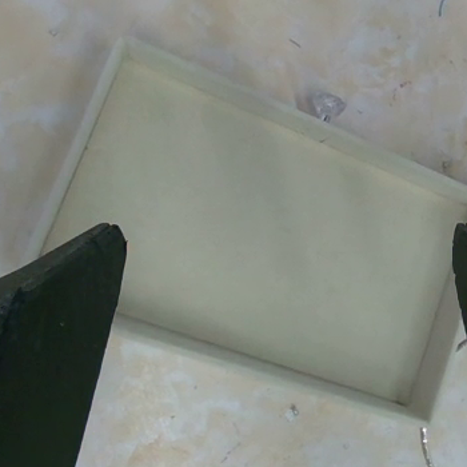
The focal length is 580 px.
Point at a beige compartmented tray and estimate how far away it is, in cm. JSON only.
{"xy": [286, 224], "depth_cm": 31.9}
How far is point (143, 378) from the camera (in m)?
0.295
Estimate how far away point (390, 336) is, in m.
0.333
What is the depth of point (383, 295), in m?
0.333
